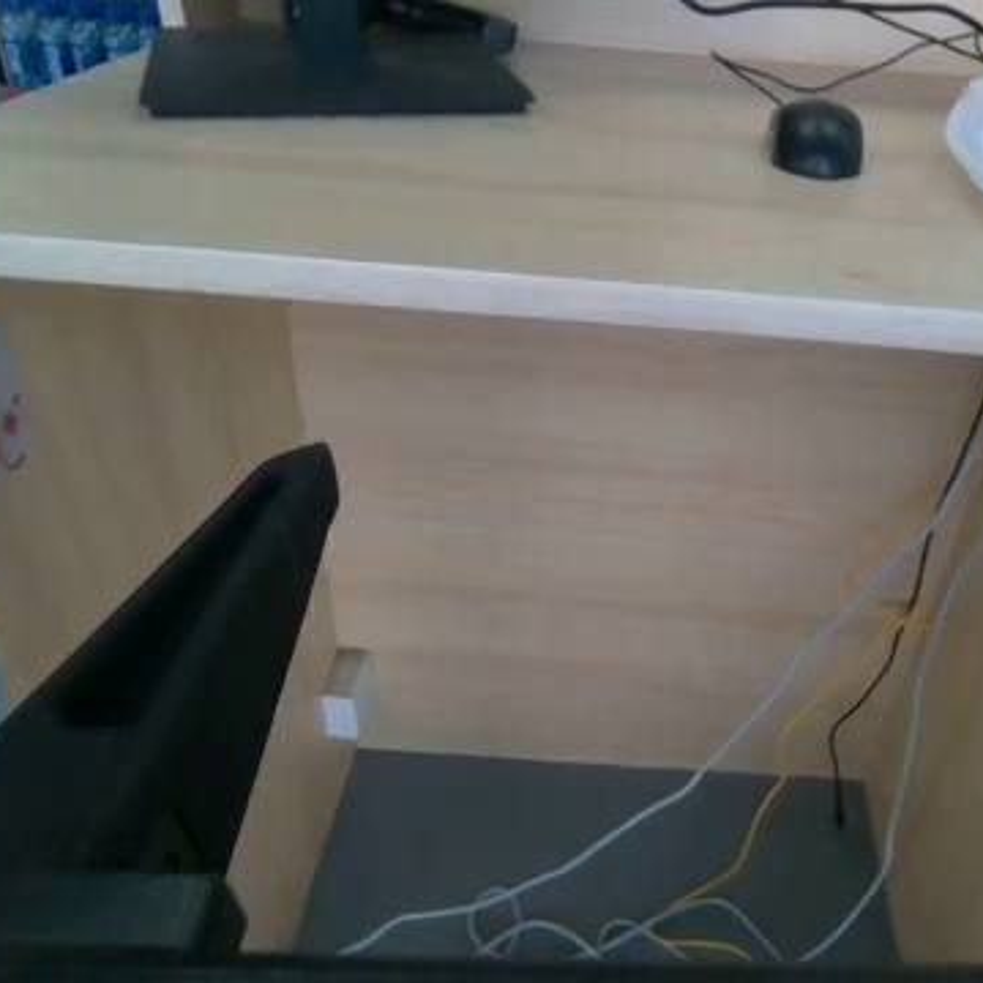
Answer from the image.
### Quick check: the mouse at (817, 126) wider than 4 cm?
yes

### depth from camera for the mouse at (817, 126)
Roughly 51.9 cm.

